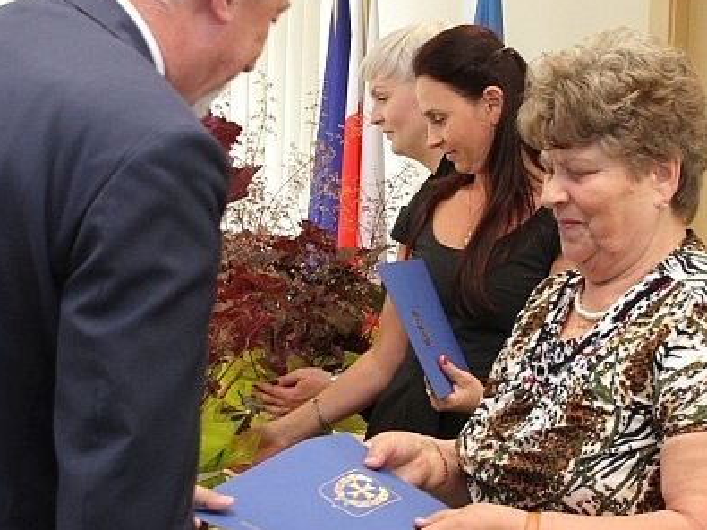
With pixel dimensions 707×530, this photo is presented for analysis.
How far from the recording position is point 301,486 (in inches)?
72.1

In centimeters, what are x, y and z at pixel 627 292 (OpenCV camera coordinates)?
(29, 3, 186)

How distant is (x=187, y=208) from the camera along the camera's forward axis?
4.35 ft

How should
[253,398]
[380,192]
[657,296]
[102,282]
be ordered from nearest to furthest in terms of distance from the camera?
[102,282]
[657,296]
[253,398]
[380,192]

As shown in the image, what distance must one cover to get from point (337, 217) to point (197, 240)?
11.3 feet

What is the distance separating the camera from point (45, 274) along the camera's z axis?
52.5 inches

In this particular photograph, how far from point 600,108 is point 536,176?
98 cm

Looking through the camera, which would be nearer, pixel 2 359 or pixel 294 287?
pixel 2 359

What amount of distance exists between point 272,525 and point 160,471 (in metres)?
0.44

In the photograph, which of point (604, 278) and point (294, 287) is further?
point (294, 287)

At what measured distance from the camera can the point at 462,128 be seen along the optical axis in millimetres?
2837

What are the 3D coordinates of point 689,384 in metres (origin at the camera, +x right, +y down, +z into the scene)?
(0.33, 0.12, 1.74)

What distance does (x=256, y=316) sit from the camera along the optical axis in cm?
271

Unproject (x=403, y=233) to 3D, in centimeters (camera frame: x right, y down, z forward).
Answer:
(8, -5, 299)

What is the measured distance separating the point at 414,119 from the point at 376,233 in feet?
4.98

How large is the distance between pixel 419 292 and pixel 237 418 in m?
0.35

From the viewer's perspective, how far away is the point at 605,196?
1866 mm

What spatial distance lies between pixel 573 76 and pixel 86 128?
0.71 metres

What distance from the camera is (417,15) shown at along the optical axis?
6.26 m

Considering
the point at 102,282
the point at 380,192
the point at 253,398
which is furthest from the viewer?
the point at 380,192

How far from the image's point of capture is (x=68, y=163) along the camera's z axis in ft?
4.32

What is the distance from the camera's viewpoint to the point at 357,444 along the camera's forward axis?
194cm

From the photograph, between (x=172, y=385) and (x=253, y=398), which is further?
(x=253, y=398)
